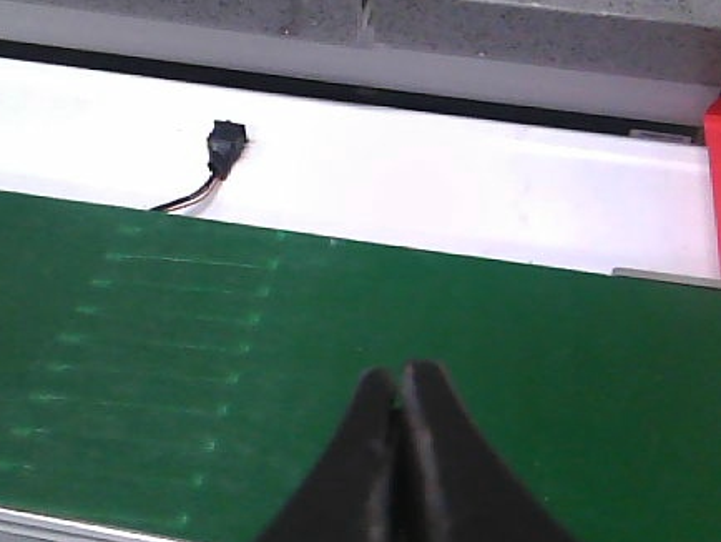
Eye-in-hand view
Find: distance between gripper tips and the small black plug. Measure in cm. 42.3
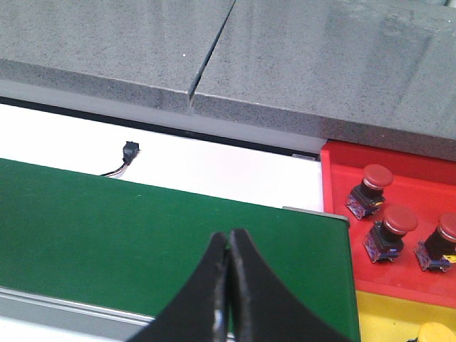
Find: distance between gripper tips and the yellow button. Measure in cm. 29.5
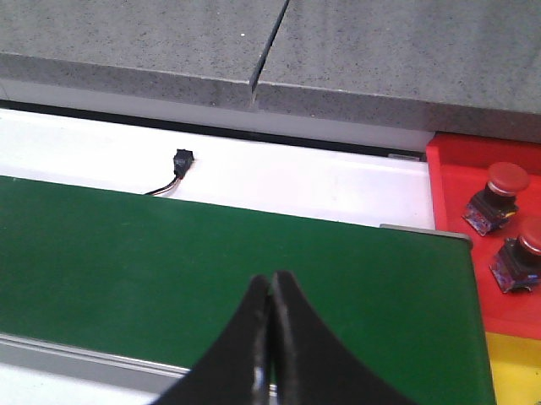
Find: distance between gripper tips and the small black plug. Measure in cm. 42.3
